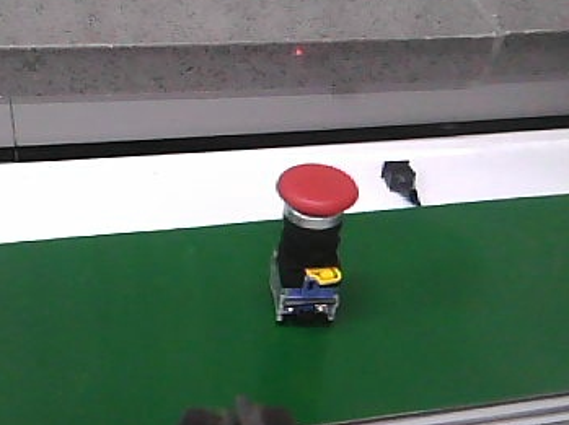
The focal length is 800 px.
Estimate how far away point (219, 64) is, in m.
0.586
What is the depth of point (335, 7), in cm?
63.6
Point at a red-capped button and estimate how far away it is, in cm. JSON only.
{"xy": [317, 191], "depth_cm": 36.6}
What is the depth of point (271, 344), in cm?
39.6
